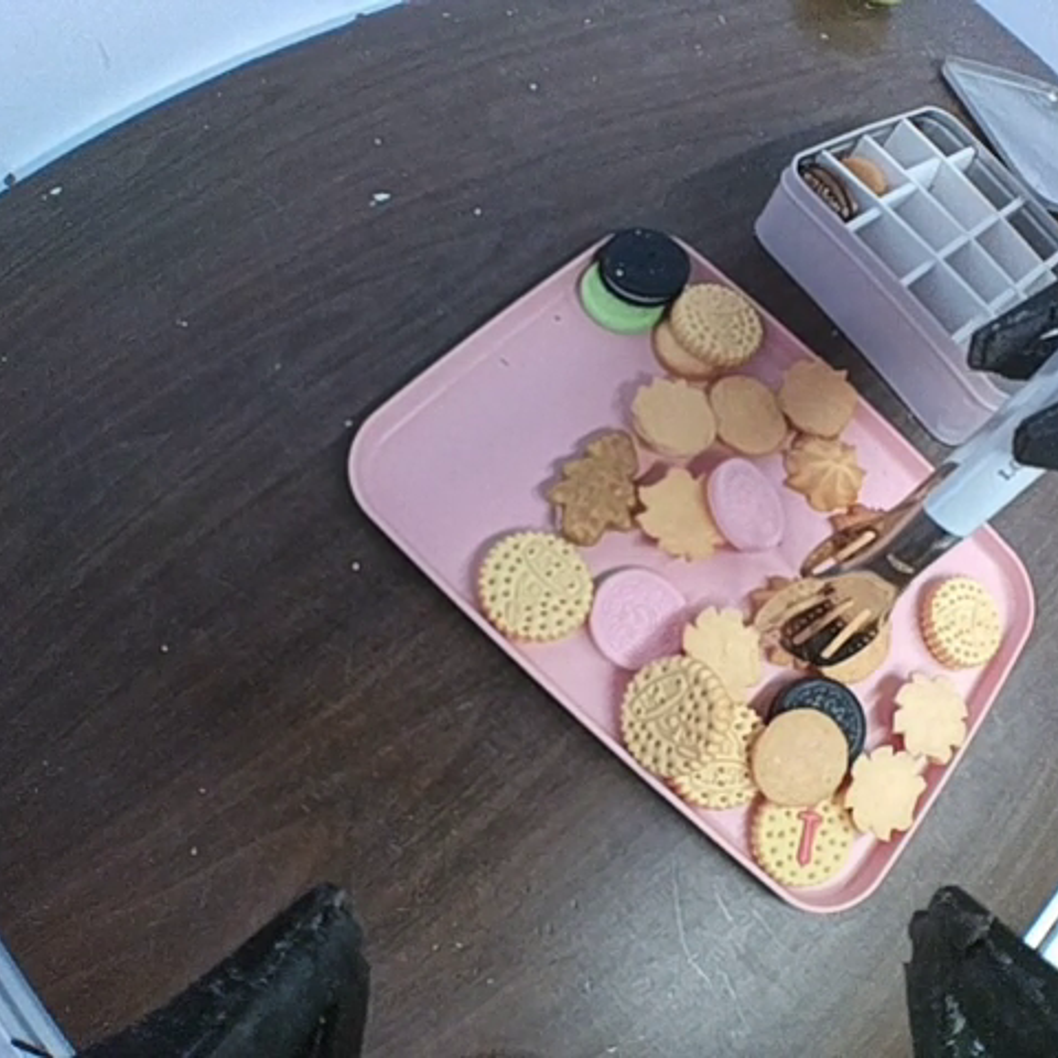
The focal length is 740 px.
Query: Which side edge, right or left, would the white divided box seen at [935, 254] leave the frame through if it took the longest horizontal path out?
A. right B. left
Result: B
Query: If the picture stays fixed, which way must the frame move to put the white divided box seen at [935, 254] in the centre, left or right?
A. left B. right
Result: B
